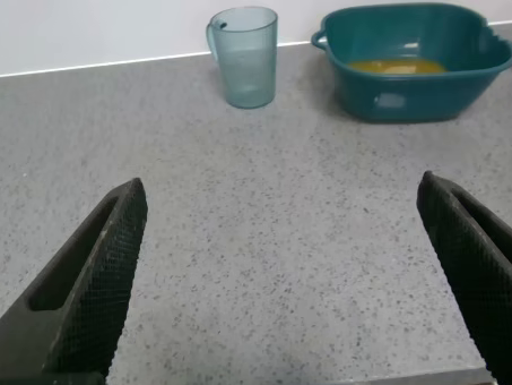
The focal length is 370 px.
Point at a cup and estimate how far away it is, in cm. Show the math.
Pixel: (244, 57)
Edges: (214, 58), (276, 58)
Size in pixels = 276 − 214 = 62 px
True size ≈ 7.9 cm
Depth = focal length × true size / size in pixels = 370 × 7.9 / 62 = 47.1 cm
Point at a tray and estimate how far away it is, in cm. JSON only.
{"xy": [466, 85], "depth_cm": 38.7}
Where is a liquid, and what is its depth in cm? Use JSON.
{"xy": [398, 66], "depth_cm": 53.9}
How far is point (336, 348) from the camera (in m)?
0.268
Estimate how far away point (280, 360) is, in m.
0.265
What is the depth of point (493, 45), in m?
0.430
